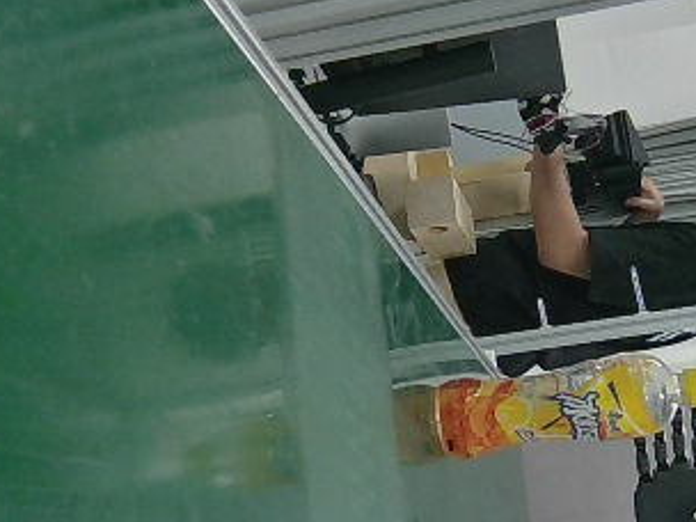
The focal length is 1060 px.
[request] Range to pixel (607, 287)? Reply in plain English.
[reply] The camera's distance to pixel (607, 287) comes out to 2011 millimeters.
[request] In this picture, how far from the camera is pixel (53, 177)? Reply in plain English.
[reply] From where the picture was taken, pixel (53, 177) is about 282 millimeters away.
[request] For this image, determine the depth of pixel (557, 12). Reply in plain English.
[reply] The estimated depth of pixel (557, 12) from the camera is 713 millimeters.
[request] Compare the depth of pixel (227, 346) and pixel (227, 8); which is closer to the camera? Reply in plain English.
[reply] Looking at pixel (227, 346) and pixel (227, 8), what sits nearer the lens is pixel (227, 346).
